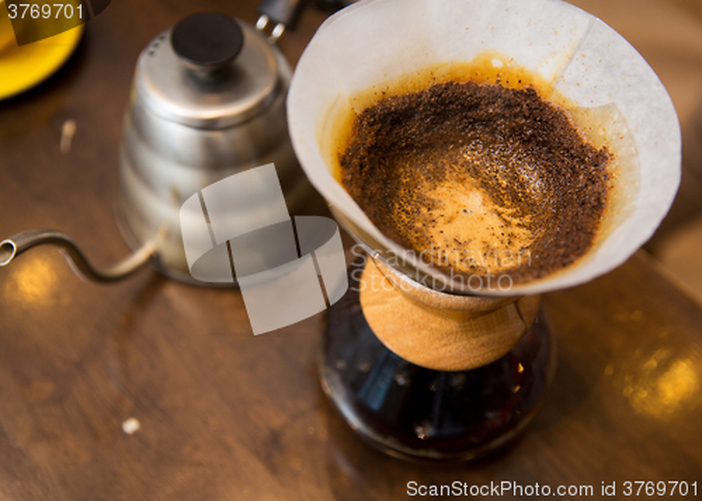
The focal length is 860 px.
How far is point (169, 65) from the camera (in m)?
0.602
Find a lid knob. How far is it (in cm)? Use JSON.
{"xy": [207, 41], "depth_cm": 57.4}
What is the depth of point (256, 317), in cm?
69.2
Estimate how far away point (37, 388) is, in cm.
65.0
